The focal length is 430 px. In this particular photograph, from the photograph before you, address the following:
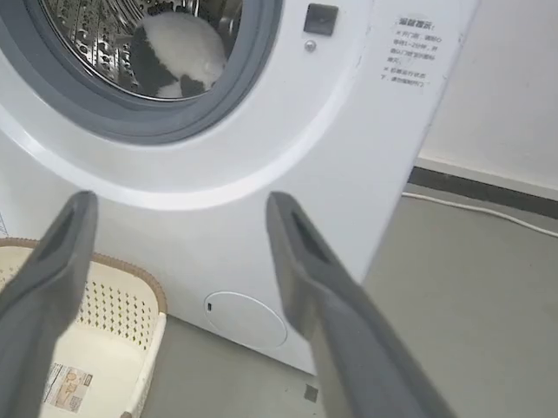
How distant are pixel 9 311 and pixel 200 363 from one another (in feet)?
1.971

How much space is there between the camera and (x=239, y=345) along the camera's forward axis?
0.659 metres

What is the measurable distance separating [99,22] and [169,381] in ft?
1.775

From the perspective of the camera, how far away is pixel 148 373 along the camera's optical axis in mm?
426

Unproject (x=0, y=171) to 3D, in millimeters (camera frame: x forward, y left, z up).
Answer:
(541, 398, 52)

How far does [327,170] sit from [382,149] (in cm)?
5.0

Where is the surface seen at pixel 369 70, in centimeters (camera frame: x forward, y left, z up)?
(33.8, -6.6, 10.4)

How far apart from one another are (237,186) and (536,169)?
71.5 cm

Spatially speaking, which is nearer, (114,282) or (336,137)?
(336,137)

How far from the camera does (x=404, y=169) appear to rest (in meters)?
0.385

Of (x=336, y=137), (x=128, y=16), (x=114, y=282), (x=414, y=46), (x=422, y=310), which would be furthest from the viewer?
(x=422, y=310)

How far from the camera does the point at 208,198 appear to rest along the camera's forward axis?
18.64 inches

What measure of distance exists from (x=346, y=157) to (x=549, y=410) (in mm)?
525

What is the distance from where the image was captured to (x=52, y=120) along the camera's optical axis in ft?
1.579

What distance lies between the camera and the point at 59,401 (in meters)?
0.527

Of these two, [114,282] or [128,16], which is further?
[128,16]

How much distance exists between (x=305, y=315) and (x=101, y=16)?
653mm

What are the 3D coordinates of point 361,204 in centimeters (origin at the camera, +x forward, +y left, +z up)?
(41.7, -7.1, 0.5)

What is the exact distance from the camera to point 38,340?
0.066m

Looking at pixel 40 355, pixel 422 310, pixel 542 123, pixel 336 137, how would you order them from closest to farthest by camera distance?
pixel 40 355 < pixel 336 137 < pixel 422 310 < pixel 542 123

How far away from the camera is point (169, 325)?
655mm

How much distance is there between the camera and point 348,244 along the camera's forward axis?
45.1 centimetres
